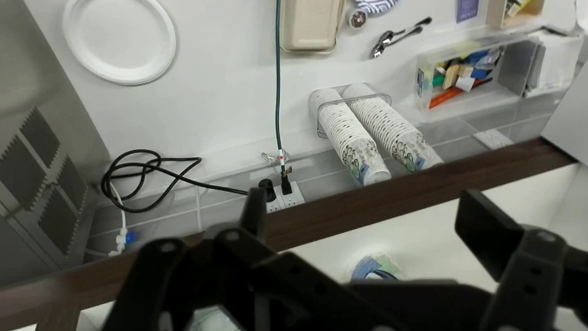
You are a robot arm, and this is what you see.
Prompt: Is the surface at x=170, y=80 at less than 49 centimetres from the camera? Answer yes or no.
Response: No.

Prompt: Determine whether the surface at x=301, y=290 or the surface at x=289, y=121 is closer to the camera.
Response: surface at x=301, y=290

Prompt: Estimate how far the surface at x=289, y=121 lies from the surface at x=549, y=48 in the physical scene. Give it in centimeters. Leave out the unit.
Response: 80.6

Prompt: Let me know whether the surface at x=2, y=215 is farther from the camera than 74 centimetres. Answer yes or no.
Response: No.

Prompt: Taking depth into account, what's the distance between the surface at x=301, y=290 and the surface at x=533, y=266 (centimeters)? Leave out the unit.
Response: 6.2

